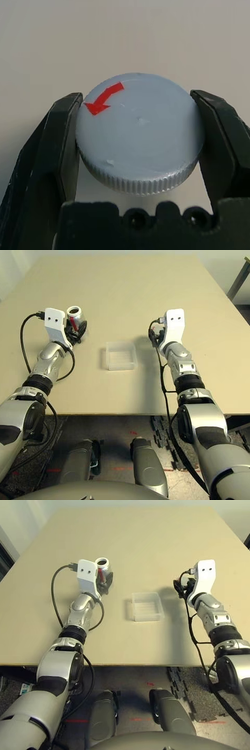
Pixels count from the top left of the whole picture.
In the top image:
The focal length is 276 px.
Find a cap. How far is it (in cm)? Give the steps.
Pixel: (139, 128)
Opposite edges: (76, 134), (203, 134)
Apparent size = 203 - 76 = 127 px
Physical size ≈ 4.9 cm
Depth = focal length × physical size / apparent size = 276 × 4.9 / 127 = 10.6 cm
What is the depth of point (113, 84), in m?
0.119
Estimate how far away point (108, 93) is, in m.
0.116
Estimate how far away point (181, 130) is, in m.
0.105
